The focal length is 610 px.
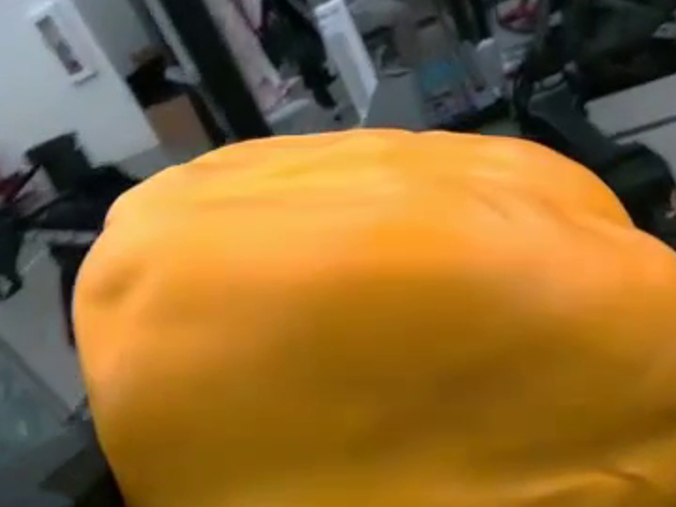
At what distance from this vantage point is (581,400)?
6.5cm

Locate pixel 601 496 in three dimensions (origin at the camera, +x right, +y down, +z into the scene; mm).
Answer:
(29, 27, 65)

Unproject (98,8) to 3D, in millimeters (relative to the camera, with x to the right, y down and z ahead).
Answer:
(-1718, -1765, 4486)

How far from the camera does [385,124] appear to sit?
1231mm

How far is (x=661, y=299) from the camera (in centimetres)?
6.8

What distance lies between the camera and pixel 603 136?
0.736m

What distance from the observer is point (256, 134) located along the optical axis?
2.179ft

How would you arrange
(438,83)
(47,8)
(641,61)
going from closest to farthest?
(641,61), (438,83), (47,8)

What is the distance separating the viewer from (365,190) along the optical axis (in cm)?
7.3

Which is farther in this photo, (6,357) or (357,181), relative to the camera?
(6,357)

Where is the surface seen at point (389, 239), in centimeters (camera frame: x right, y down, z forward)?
(0.6, -0.1, 6.5)

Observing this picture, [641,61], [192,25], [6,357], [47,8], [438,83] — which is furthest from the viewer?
[47,8]

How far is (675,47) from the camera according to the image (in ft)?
1.607

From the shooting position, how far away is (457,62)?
4.470 feet

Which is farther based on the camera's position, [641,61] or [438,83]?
[438,83]

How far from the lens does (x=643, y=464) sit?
0.220ft

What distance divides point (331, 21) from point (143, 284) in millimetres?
3265

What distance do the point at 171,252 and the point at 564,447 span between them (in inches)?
1.92

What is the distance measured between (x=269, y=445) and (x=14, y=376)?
258.8cm

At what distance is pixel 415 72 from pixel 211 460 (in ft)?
4.831

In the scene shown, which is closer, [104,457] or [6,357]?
[104,457]

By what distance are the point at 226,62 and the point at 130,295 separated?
598mm

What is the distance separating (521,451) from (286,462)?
0.025 m
